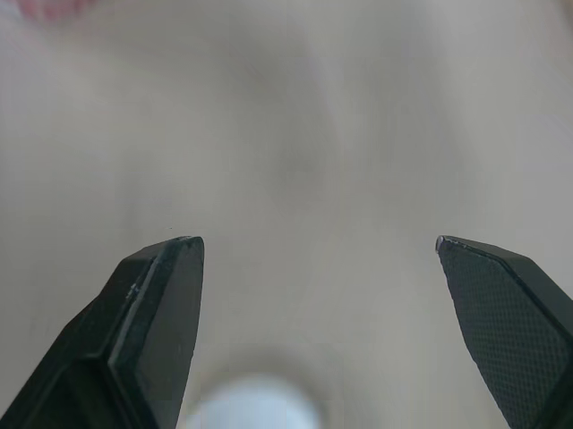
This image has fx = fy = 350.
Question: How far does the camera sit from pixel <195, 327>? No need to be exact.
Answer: 9 centimeters

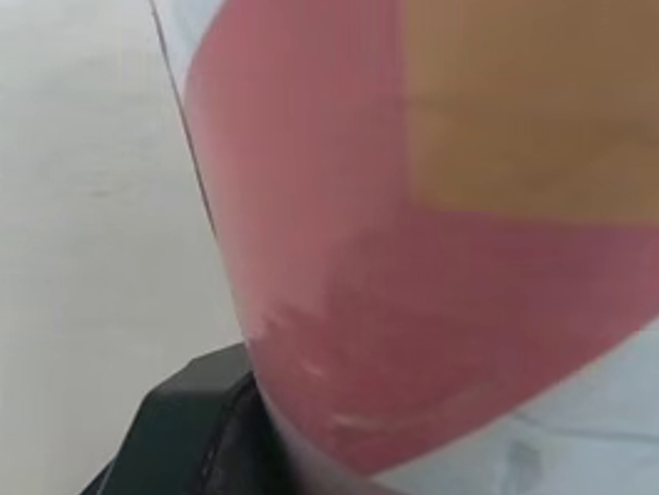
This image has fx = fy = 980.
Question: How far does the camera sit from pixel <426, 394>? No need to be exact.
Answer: 6 centimeters

